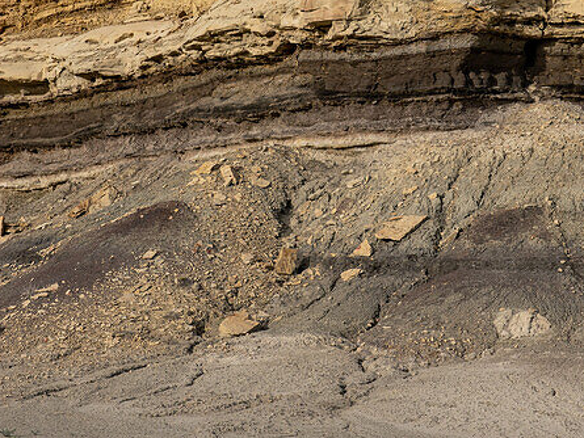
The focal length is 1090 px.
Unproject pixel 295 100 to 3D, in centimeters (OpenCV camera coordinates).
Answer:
(8, -243, 2219)

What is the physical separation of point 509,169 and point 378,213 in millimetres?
2360

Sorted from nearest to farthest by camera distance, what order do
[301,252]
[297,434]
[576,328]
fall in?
[297,434] < [576,328] < [301,252]

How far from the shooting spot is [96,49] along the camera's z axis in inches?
1038

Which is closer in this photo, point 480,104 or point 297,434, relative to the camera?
point 297,434

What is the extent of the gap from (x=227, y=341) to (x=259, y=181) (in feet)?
15.4

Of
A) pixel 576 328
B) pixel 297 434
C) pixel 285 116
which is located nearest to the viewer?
pixel 297 434

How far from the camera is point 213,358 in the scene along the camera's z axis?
52.5ft

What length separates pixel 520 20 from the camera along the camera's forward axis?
831 inches

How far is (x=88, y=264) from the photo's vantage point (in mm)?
18944

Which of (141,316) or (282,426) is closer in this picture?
(282,426)

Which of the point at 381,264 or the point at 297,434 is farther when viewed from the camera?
the point at 381,264

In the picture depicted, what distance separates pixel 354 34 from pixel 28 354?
29.8ft

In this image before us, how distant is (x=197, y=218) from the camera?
1957 centimetres

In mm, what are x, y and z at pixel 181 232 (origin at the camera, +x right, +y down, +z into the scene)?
(-1942, 236, 19156)

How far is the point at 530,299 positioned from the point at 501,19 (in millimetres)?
6794

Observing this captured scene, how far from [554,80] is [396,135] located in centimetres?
329

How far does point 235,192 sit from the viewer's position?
20.2m

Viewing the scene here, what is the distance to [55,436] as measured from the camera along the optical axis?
13.0m

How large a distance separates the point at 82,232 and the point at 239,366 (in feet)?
21.1

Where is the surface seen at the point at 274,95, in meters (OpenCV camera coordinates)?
(-0.35, -2.58, 22.47)

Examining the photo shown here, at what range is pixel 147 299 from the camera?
17719 millimetres

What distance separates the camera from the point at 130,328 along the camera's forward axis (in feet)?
56.1
